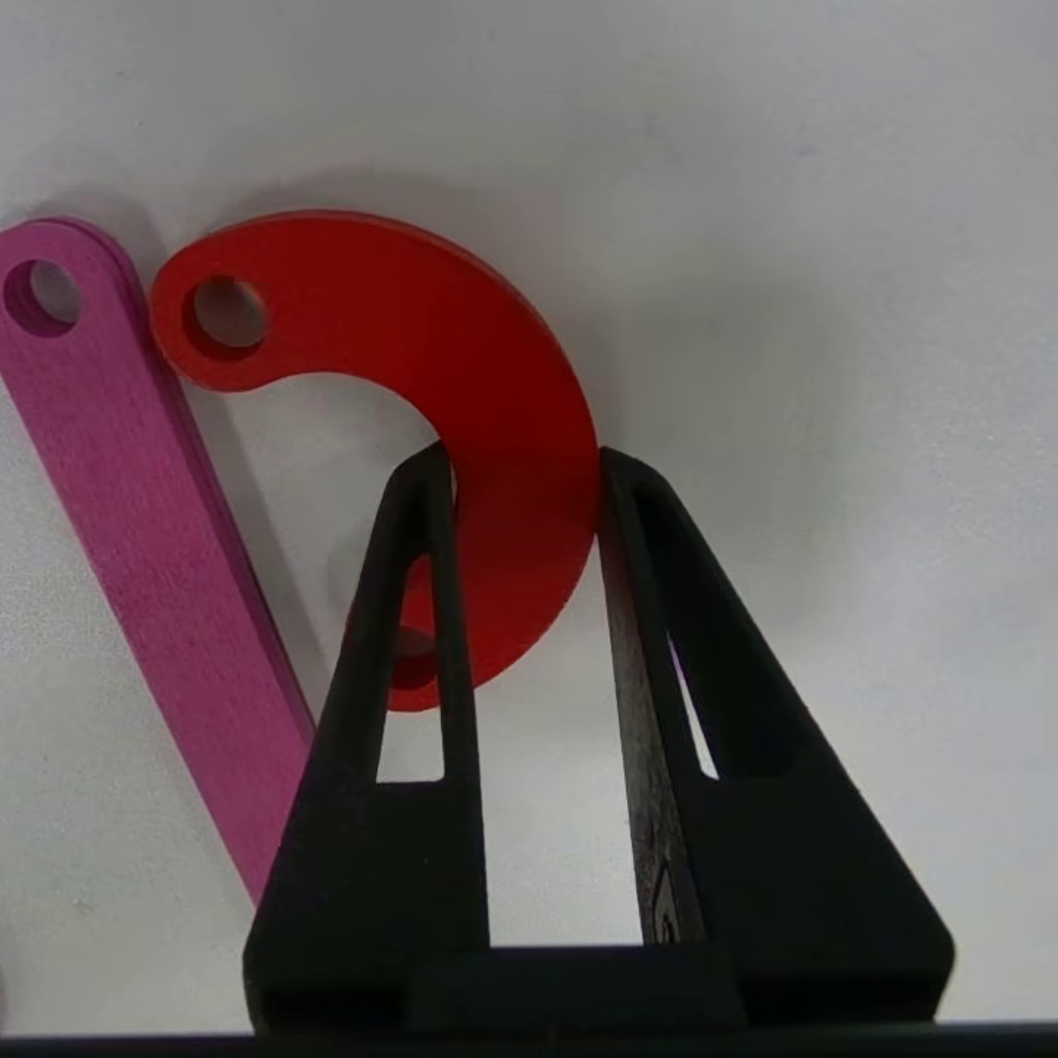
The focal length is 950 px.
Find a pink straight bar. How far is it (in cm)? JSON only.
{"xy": [93, 384], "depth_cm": 11.8}
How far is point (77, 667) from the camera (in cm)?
13.9
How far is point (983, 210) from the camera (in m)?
0.115
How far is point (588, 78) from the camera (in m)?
0.110
